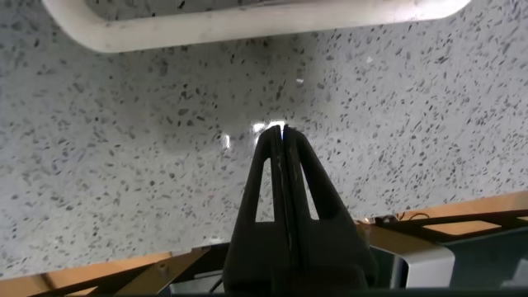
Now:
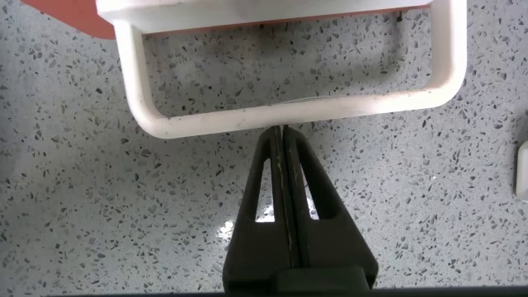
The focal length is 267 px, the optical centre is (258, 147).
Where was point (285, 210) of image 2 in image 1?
on the gripper
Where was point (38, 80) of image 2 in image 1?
out of view
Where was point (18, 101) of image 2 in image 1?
out of view
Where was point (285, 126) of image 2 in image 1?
on the gripper
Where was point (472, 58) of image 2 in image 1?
out of view
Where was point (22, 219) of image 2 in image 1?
out of view
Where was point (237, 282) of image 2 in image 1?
on the gripper
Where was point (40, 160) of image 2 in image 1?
out of view
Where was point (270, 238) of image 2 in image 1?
on the gripper
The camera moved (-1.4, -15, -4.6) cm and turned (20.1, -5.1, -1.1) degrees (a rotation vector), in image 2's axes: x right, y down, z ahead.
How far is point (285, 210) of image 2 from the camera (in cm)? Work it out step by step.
Same point in image 1: it moves with the camera, so can't triangulate
Depth ≈ 8.5 cm
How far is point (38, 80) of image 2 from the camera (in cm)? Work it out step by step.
Same point in image 1: out of view, so can't triangulate
Depth ≈ 14.7 cm
